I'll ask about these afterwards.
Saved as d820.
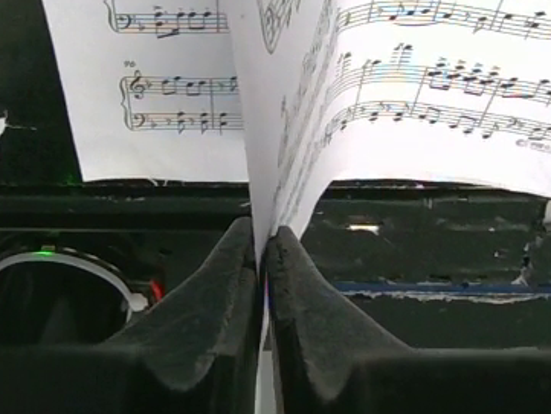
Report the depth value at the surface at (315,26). Close to 183 millimetres.
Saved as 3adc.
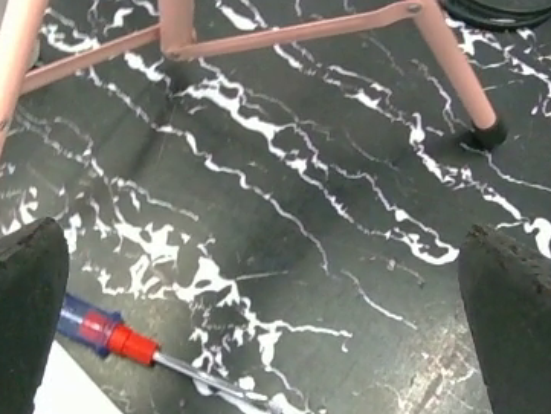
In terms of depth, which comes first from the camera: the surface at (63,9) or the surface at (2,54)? the surface at (2,54)
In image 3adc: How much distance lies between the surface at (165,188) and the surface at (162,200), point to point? About 8 millimetres apart.
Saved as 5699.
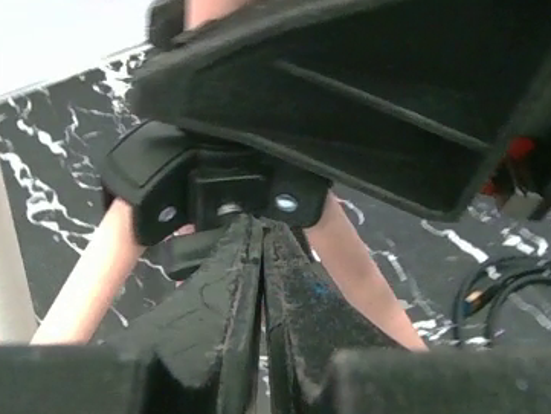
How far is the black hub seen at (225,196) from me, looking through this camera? Its depth is about 163 millimetres.
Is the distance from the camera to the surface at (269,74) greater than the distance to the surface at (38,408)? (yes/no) Yes
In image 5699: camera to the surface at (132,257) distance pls The depth is 169 millimetres.
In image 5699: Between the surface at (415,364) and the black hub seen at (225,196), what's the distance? About 131 millimetres.
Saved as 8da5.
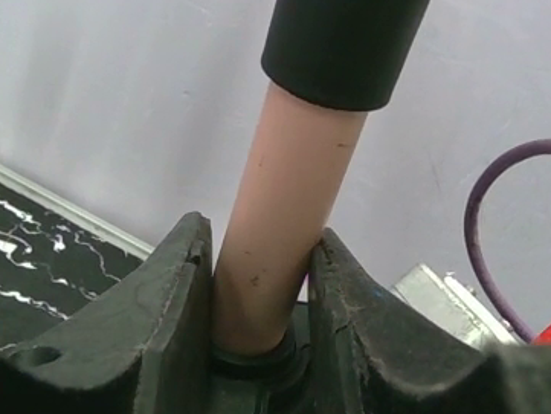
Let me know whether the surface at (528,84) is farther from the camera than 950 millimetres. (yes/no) No
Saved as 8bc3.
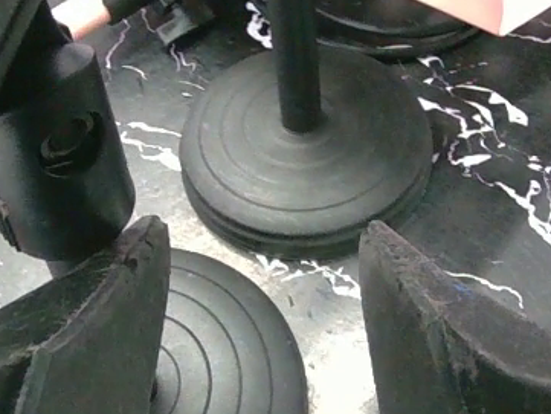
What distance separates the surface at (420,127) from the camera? It's roughly 277 millimetres from the lens.
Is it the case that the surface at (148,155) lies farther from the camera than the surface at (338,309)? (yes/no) Yes
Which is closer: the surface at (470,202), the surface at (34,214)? The surface at (34,214) is closer.
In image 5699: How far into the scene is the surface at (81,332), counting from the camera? The depth is 174 millimetres.
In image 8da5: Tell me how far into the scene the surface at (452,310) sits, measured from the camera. About 213 millimetres from the camera.
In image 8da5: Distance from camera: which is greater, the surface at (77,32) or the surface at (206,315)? The surface at (77,32).
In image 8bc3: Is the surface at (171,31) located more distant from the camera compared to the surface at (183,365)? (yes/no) Yes
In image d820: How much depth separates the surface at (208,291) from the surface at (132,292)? The surface at (132,292) is 202 millimetres farther back.
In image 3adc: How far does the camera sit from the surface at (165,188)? Maybe 394 millimetres.
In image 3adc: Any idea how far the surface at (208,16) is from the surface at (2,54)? About 218 millimetres, straight-line.
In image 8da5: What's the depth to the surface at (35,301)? The camera is 564 millimetres from the surface at (35,301).
